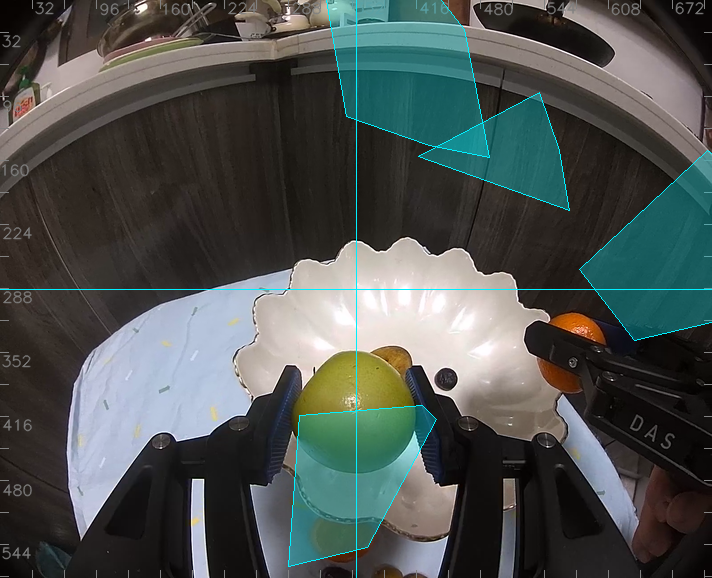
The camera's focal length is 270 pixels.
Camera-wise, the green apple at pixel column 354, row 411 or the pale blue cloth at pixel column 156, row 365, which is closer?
The green apple
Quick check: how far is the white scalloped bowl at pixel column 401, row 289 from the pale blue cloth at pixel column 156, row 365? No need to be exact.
30 cm
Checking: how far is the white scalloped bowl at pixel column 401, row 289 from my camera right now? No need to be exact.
31 cm
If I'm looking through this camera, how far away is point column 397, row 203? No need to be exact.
42 cm
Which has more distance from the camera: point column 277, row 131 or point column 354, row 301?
Point column 277, row 131
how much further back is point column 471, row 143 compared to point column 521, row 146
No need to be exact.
4 cm
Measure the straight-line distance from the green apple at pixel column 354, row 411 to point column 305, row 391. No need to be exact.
2 cm
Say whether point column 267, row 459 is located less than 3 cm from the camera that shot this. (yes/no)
No
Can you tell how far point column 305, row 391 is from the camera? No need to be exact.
9 cm
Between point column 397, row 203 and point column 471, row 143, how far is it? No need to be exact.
16 cm
